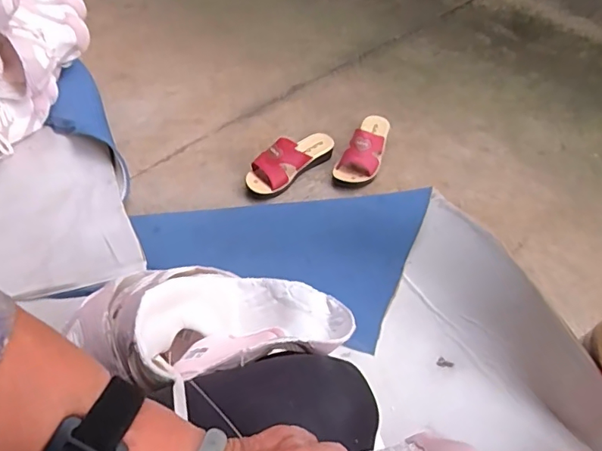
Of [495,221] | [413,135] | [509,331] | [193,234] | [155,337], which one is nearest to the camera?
[155,337]

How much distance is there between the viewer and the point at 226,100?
4.012 feet

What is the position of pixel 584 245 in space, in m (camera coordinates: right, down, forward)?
(0.551, 0.039, 0.962)

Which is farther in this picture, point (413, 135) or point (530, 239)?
point (413, 135)

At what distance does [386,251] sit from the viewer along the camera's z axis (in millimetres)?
886

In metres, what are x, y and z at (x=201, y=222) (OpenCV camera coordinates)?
(-0.187, -0.006, 0.936)

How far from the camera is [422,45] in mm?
1447

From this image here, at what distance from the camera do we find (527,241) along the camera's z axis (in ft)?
3.215

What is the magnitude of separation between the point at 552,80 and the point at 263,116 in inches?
31.23

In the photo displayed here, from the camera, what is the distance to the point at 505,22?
1523mm

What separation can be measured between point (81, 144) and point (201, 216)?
0.326 meters

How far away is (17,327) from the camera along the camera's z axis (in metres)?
0.250

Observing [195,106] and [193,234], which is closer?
[193,234]

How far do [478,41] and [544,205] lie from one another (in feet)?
2.121

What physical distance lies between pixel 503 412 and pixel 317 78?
917 millimetres

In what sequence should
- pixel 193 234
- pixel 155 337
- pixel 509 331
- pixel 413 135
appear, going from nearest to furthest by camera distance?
pixel 155 337, pixel 509 331, pixel 193 234, pixel 413 135

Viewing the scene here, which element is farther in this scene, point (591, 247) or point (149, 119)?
point (149, 119)

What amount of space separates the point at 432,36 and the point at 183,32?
2.359 feet

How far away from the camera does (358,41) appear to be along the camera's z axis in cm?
142.9

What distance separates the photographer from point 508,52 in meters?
1.420

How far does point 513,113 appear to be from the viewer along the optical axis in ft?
4.086

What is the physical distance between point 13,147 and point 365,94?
0.829m

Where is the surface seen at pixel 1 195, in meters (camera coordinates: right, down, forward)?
(-0.582, -0.058, 0.964)
